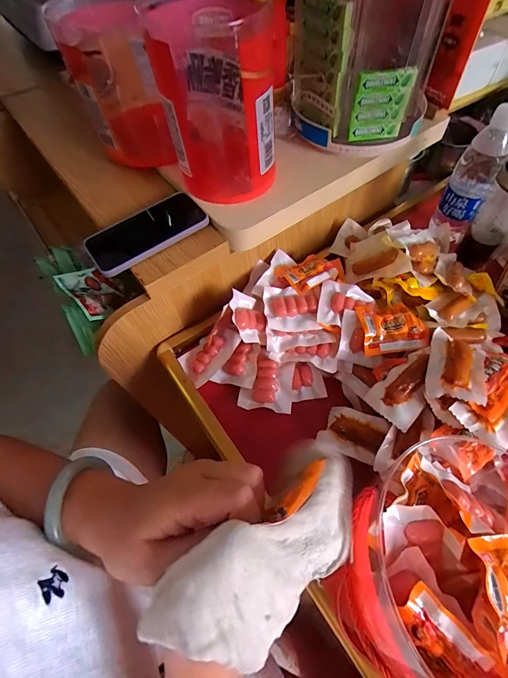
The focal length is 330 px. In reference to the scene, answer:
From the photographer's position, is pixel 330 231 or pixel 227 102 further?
pixel 330 231

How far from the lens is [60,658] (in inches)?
8.22

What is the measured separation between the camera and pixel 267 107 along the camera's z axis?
390 millimetres

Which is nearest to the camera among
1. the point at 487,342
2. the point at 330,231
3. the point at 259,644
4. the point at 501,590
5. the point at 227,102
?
the point at 259,644

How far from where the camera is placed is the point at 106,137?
49.5cm

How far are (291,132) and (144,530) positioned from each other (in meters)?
0.574

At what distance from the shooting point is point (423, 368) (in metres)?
0.383

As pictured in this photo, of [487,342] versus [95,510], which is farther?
[487,342]

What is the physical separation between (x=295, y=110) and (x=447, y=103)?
25.1 cm

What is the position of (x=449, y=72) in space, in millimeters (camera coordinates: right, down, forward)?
(306, -415, 497)

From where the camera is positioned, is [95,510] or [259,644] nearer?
[259,644]

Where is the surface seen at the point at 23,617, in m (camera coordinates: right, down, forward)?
(-0.133, 0.162, 0.205)

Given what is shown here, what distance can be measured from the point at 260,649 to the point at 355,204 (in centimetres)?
57.8

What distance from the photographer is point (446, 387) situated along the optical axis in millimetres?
352

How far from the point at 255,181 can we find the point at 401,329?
27.5 centimetres

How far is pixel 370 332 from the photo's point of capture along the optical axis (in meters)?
0.422

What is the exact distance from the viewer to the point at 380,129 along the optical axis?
18.67 inches

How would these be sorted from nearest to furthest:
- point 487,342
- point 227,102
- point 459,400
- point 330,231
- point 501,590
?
point 501,590 → point 459,400 → point 487,342 → point 227,102 → point 330,231

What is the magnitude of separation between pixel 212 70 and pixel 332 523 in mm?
549

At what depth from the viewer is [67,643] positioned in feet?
0.713

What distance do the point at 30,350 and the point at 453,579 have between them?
6.580ft

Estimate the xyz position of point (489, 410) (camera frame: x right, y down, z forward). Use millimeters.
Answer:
(244, 73, 329)

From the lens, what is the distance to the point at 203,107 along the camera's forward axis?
483 millimetres
